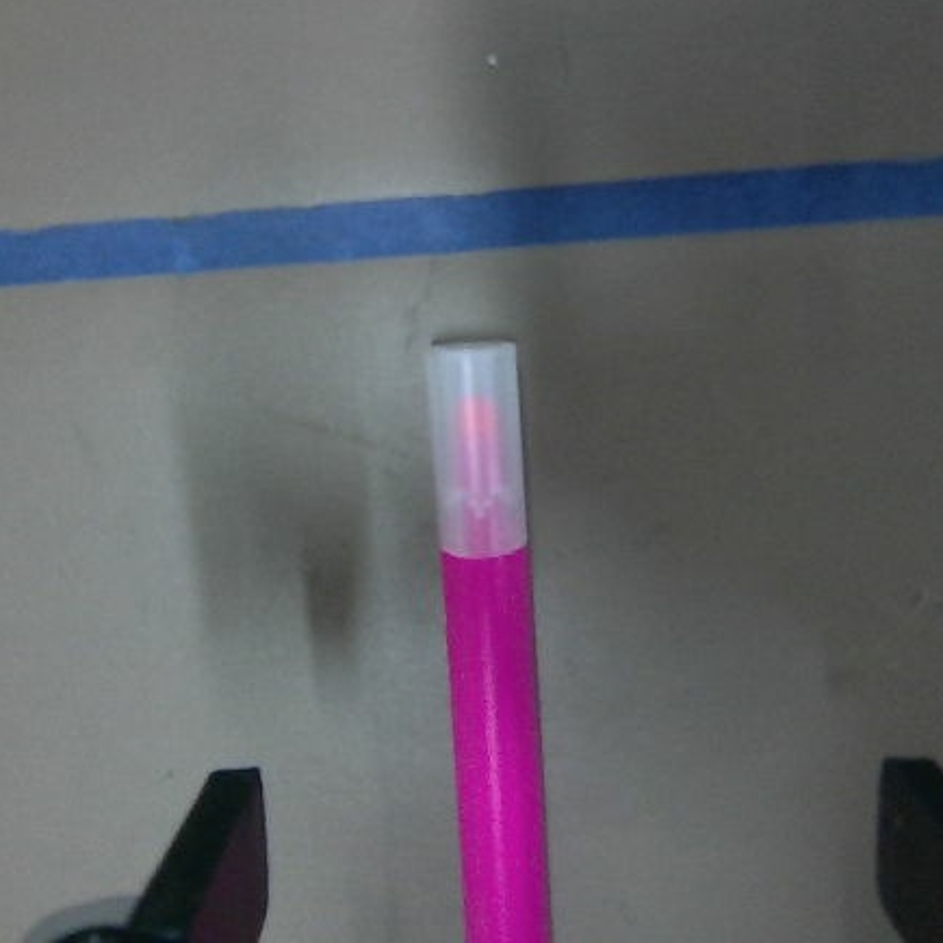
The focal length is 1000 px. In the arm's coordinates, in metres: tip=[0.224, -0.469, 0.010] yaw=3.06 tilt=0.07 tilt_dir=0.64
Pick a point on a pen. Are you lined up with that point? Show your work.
Pen: at (501, 751)
Spot straight below the gripper: (561, 725)
Error right in the image ≈ -0.011 m
Error up in the image ≈ -0.002 m
Image right, in the arm's axes = (cos(yaw), sin(yaw)) = (cos(3.06), sin(3.06)) = (-0.997, 0.082)
Image up, in the arm's axes = (-sin(yaw), cos(yaw)) = (-0.082, -0.997)
Move = error right × image right + error up × image up = -0.011 × (-0.997, 0.082) + (-0.002) × (-0.082, -0.997) = (0.011, 0.001) m
Goal = tip + move = (0.224, -0.469) + (0.011, 0.001) = (0.235, -0.468) m
Distance to move = √(0.011² + 0.001²) = 0.011 m
Lined up (within 0.02 m)? 0.011 < 0.02, so yes
